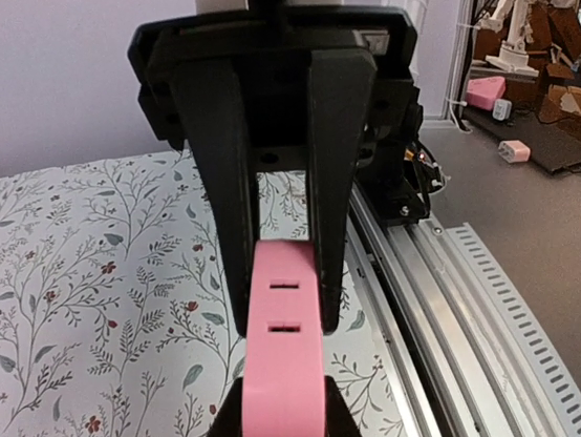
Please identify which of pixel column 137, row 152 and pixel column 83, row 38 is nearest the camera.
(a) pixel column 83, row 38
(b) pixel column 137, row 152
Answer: (a) pixel column 83, row 38
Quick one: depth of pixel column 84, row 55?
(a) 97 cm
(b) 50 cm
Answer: (b) 50 cm
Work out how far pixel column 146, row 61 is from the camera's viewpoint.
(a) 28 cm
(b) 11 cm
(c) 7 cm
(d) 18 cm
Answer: (b) 11 cm
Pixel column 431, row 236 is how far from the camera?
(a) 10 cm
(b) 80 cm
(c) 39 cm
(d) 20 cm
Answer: (c) 39 cm
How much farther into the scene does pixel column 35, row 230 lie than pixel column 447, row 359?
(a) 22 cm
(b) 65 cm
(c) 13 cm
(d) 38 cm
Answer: (c) 13 cm
